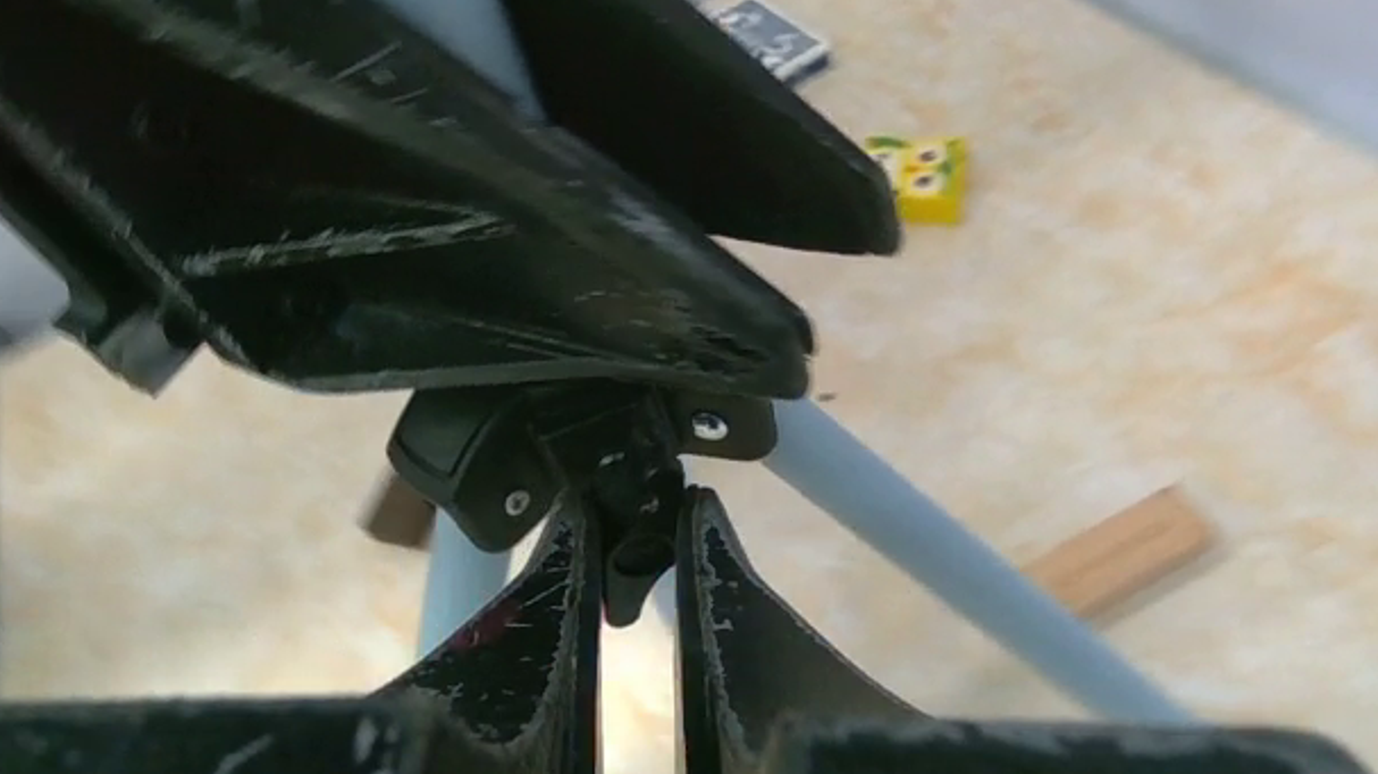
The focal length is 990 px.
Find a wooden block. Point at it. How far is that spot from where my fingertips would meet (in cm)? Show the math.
Where the fingertips would meet: pixel (648, 514), depth: about 14.9 cm
Wooden block: pixel (1152, 536), depth: about 36.8 cm
Forward = object depth - fingertip depth = 36.8 - 14.9 = 21.9 cm
Right of the fingertips: about 18.4 cm
Down from the fingertips: about 3.9 cm
Total distance = sqrt(forward^2 + right^2 + down^2) = sqrt(21.9^2 + 18.4^2 + 3.9^2) = 28.9 cm
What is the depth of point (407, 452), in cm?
14.0
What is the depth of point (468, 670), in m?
0.08
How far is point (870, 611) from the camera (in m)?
0.39
